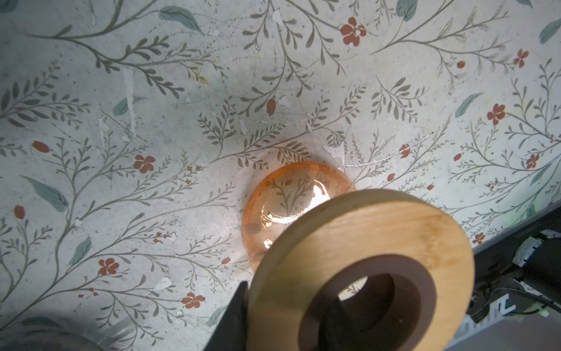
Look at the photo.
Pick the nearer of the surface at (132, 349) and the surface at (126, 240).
The surface at (126, 240) is closest.
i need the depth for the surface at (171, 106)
14.8 centimeters.
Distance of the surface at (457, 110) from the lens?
Looks like 18.7 centimeters.
